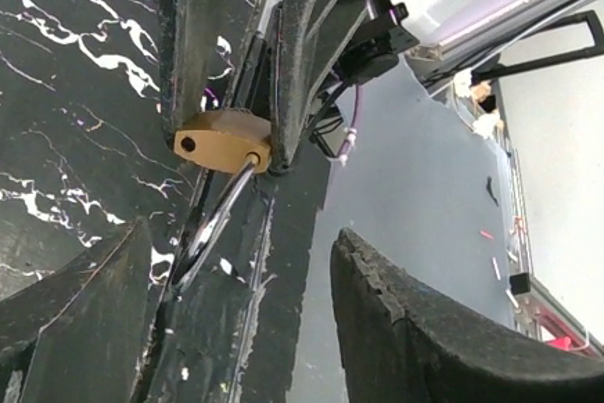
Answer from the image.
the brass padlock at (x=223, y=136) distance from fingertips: 4.4 centimetres
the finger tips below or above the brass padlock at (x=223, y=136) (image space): below
